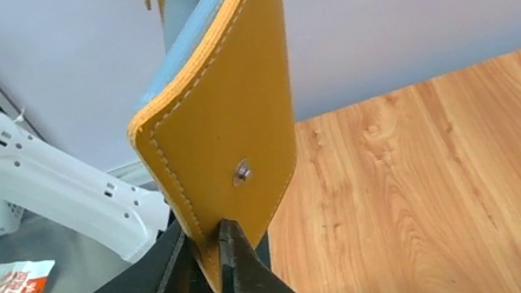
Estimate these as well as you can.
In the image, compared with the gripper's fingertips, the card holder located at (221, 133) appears higher.
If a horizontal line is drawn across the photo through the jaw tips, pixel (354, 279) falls below it.
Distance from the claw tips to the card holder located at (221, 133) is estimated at 3 cm.
